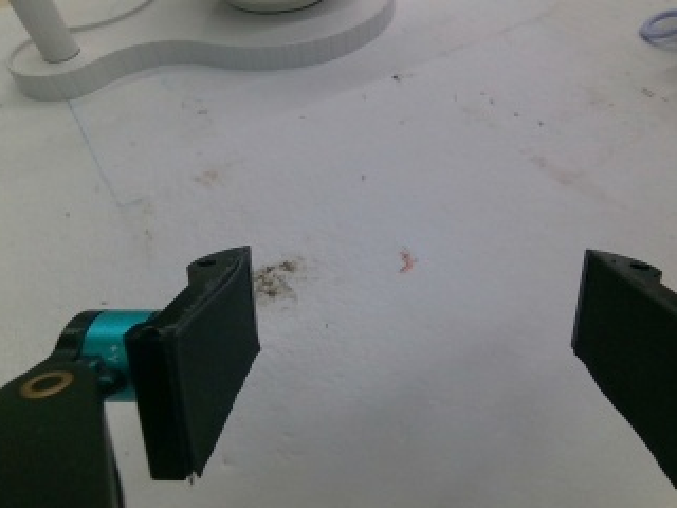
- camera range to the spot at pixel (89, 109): 11 inches
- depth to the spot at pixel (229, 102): 11 inches
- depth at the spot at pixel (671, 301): 3 inches
